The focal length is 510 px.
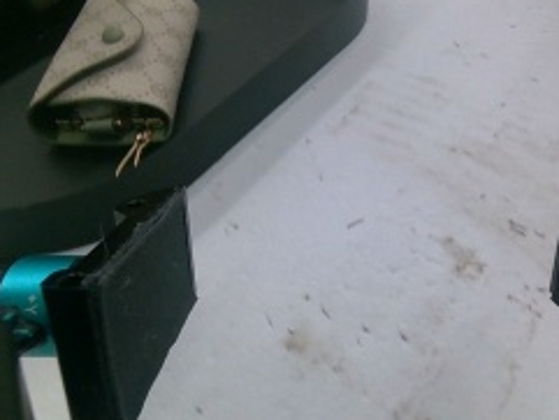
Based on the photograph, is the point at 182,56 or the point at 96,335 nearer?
the point at 96,335

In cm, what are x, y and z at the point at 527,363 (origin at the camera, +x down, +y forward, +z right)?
(5.5, 17.1, 8.9)

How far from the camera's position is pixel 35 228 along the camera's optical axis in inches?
7.81

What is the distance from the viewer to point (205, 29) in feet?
1.020

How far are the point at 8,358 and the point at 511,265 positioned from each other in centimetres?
18.4

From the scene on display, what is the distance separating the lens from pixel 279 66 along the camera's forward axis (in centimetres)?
24.7

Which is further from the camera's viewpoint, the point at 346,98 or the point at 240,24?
the point at 240,24

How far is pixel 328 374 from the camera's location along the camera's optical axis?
0.174 metres

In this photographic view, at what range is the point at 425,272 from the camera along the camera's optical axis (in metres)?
0.197

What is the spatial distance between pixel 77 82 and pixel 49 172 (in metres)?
0.043

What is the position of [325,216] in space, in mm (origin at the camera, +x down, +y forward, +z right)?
(3, 217, 20)

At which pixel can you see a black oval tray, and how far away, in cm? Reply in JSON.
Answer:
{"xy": [302, 3], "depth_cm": 32.8}

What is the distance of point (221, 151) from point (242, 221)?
0.040 metres

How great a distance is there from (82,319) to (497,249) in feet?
0.575

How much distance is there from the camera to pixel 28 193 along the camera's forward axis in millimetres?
232

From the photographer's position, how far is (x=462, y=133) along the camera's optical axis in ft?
0.809

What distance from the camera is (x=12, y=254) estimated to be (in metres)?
0.211

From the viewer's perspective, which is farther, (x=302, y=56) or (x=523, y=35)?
(x=523, y=35)

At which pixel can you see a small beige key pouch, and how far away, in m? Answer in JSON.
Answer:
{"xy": [117, 63], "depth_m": 0.243}
